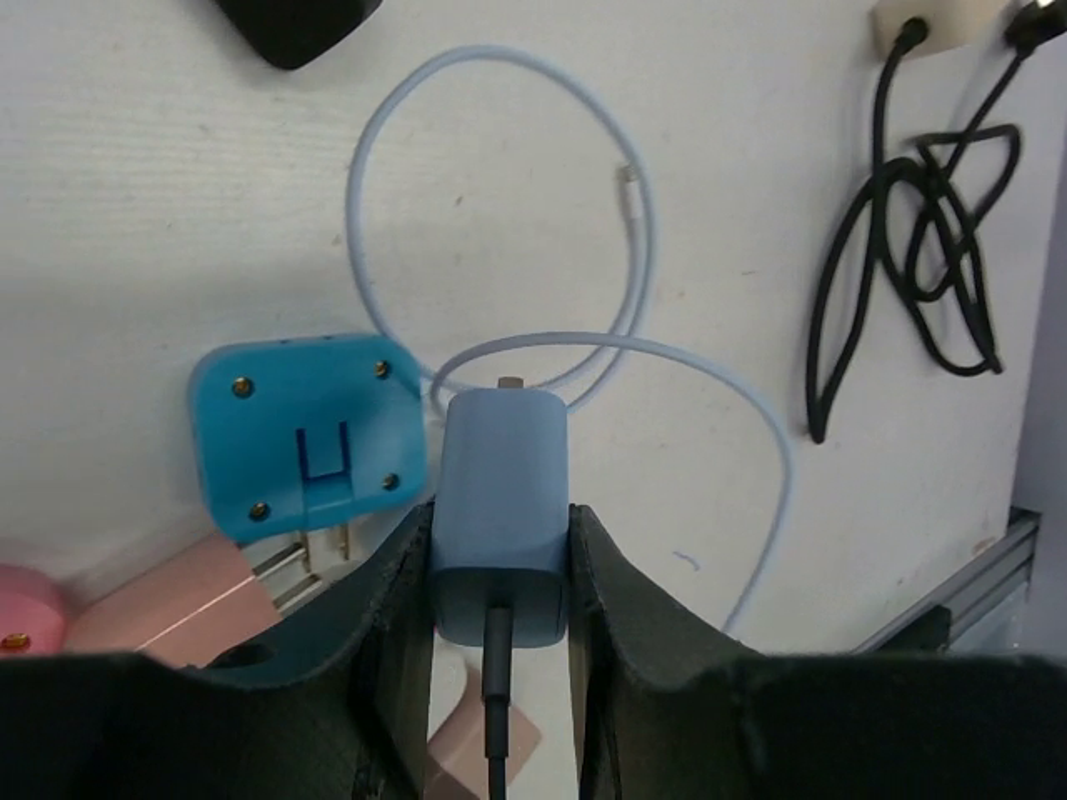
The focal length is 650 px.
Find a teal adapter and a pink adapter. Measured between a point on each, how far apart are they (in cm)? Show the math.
Teal adapter: at (309, 442), depth ~ 18.5 cm
Pink adapter: at (167, 609), depth ~ 16.4 cm
Difference in the image plane ~ 5.0 cm
Depth difference = 18.5 - 16.4 = 2.1 cm
Straight-line distance = sqrt(difference in the image plane**2 + depth difference**2) = sqrt(5.0**2 + 2.1**2) = 5.4 cm
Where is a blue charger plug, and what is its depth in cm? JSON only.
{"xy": [502, 460], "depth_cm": 13.3}
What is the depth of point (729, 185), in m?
0.29
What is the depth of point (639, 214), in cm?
26.4
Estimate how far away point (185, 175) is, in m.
0.17
